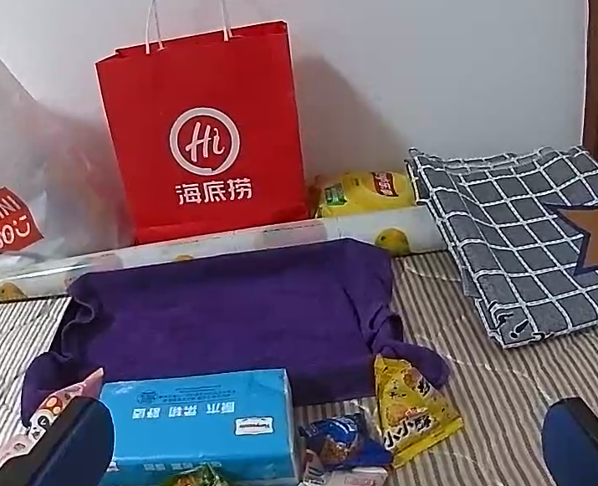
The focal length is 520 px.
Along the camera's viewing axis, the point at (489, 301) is 0.47 m out.
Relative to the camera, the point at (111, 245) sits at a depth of 0.66 m.
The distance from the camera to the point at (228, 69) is 0.55 m.
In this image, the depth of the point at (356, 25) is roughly 0.66 m.
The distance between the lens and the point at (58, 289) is 0.61 m.
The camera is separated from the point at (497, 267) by 0.50 m.
